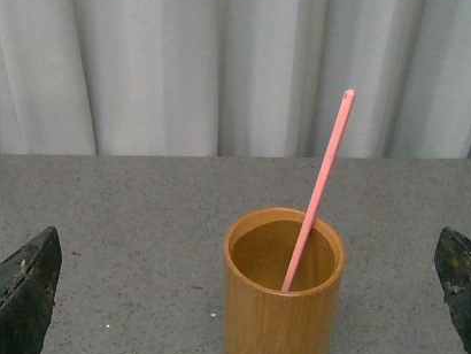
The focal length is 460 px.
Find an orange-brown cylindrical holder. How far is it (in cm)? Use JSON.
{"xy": [276, 331], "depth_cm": 29.2}
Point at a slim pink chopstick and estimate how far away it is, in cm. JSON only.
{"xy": [347, 99], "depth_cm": 27.6}
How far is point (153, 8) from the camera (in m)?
0.526
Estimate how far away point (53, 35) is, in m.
0.546
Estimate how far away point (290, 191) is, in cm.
57.0
